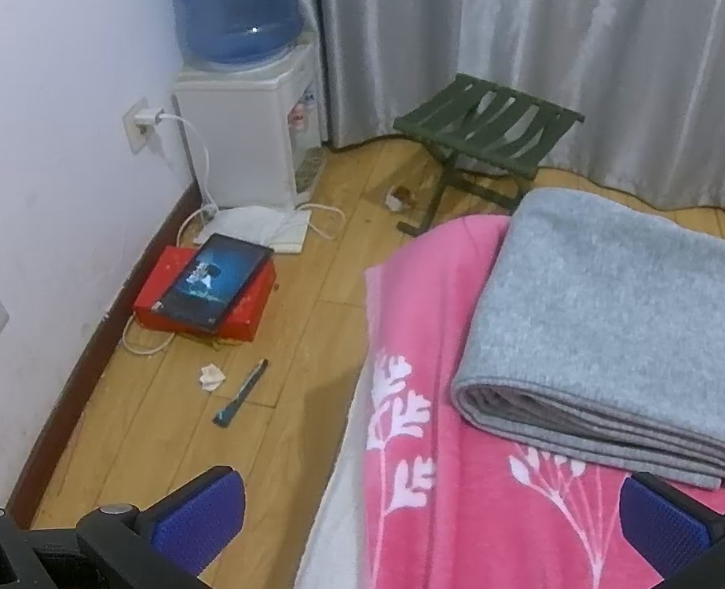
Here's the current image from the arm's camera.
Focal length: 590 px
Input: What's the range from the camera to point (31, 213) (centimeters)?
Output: 85
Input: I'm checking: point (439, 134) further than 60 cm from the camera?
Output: yep
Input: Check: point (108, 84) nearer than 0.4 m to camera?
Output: nope
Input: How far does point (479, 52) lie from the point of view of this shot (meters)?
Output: 1.22
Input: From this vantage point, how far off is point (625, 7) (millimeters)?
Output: 1086
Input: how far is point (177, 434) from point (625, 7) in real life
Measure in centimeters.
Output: 127
